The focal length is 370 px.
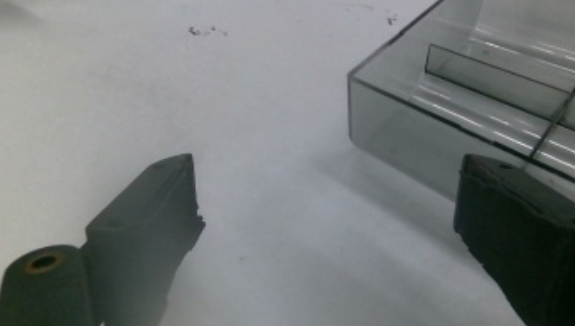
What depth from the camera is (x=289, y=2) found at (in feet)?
0.848

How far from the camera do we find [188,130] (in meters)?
0.185

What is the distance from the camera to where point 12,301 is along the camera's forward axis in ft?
0.182

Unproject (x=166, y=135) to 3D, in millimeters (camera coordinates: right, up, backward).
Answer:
(-61, 14, -185)

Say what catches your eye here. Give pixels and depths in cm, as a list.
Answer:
- box (526, 102): 15.2 cm

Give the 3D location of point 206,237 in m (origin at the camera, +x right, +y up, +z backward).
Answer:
(-0.032, -0.029, -0.145)

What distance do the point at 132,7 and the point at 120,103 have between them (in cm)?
11.8

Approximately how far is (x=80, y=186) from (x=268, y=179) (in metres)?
0.088

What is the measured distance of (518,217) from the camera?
0.072 meters

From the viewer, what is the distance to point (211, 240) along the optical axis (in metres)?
0.144

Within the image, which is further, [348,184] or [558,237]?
[348,184]

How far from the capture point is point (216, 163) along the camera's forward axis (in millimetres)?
170

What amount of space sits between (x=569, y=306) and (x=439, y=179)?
7.0 cm

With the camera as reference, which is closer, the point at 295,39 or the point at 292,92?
the point at 292,92

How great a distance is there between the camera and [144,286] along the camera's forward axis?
6.8cm

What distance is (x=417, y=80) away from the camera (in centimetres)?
17.7

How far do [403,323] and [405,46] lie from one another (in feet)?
0.344

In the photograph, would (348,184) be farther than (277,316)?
Yes
